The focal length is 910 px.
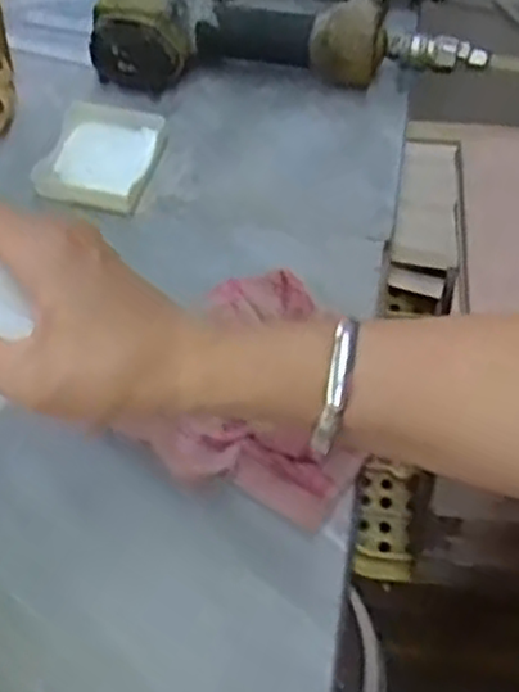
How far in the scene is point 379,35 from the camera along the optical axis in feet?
2.004

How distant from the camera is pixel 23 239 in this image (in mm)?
364

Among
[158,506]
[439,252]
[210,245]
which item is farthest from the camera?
[439,252]

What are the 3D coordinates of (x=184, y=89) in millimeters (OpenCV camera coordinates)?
(-54, -182, 649)

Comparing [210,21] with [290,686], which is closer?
[290,686]

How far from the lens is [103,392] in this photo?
363 mm

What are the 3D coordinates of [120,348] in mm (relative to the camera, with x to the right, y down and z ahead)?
(-56, 1, 364)

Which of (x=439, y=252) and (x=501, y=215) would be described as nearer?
(x=501, y=215)

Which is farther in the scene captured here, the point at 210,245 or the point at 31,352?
the point at 210,245

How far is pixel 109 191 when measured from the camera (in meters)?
0.583

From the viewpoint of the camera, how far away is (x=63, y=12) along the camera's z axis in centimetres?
70.9

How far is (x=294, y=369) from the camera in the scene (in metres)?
0.378

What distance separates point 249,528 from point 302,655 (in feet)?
0.230

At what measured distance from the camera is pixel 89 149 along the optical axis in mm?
617

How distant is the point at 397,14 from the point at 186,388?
0.434 metres

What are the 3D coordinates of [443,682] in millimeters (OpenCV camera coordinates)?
(213, 390, 1060)

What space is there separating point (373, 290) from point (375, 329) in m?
0.169

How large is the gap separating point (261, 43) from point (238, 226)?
146 mm

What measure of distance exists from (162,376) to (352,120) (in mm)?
327

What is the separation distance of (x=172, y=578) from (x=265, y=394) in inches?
5.91

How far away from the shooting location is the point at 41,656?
1.493ft

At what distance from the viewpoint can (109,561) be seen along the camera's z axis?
1.569 feet

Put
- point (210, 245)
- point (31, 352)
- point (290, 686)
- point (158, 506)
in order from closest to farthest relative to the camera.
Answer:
point (31, 352) < point (290, 686) < point (158, 506) < point (210, 245)
